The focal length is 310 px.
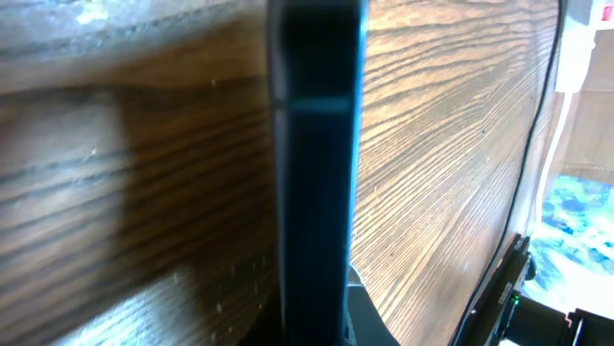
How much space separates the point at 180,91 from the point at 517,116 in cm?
37.8

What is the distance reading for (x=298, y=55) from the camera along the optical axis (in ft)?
0.135

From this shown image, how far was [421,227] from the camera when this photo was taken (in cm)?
22.0

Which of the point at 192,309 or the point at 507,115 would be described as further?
the point at 507,115

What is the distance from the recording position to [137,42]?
73 millimetres

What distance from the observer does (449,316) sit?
333 millimetres

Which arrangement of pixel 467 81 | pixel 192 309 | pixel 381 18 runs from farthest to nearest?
1. pixel 467 81
2. pixel 381 18
3. pixel 192 309

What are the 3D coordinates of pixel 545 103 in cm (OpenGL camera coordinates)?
(33.4, 9.9, -43.3)

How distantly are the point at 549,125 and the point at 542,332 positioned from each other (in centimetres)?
31.6

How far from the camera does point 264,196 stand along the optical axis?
11.0 cm

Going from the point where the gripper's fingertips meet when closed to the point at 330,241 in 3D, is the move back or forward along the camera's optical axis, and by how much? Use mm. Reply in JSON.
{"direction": "back", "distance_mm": 45}

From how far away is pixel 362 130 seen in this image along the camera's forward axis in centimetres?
14.3

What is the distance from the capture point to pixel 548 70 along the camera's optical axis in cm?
39.5

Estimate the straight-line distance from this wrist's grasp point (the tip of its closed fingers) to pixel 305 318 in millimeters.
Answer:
39

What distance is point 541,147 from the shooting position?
1.628 ft

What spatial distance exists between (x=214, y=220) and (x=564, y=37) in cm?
51.9

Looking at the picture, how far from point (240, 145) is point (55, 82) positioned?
0.048m

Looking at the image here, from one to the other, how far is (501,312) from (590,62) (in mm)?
646

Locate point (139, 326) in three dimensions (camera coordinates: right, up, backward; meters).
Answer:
(-0.048, -0.044, -0.089)

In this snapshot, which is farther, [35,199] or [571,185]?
[571,185]

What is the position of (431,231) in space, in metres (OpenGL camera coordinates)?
(0.094, -0.043, -0.235)

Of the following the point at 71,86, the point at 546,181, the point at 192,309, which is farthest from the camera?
the point at 546,181

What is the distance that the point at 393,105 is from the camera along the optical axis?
158 mm

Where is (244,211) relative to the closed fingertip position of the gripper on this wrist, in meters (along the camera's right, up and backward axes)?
(-0.021, 0.021, -0.010)

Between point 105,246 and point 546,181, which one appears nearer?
point 105,246

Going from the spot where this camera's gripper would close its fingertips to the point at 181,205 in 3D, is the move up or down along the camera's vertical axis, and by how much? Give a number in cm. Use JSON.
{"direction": "up", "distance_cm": 2.5}

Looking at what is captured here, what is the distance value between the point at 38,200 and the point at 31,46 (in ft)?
0.103
